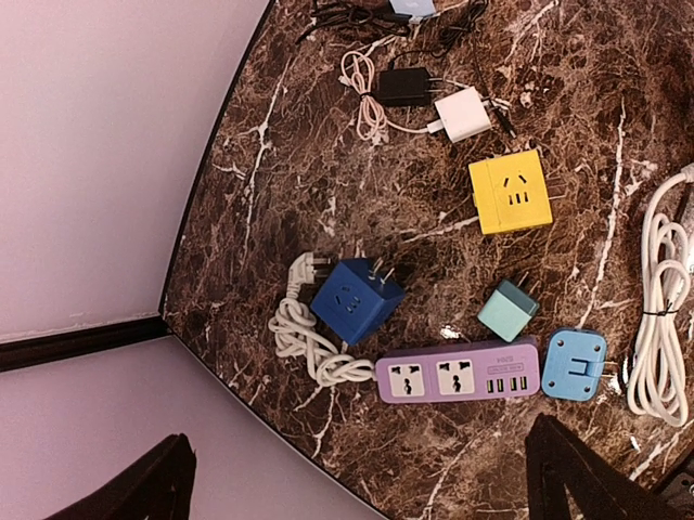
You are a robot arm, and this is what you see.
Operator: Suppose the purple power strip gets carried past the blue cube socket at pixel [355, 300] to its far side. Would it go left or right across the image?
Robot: left
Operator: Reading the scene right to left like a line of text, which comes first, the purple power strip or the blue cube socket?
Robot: the purple power strip
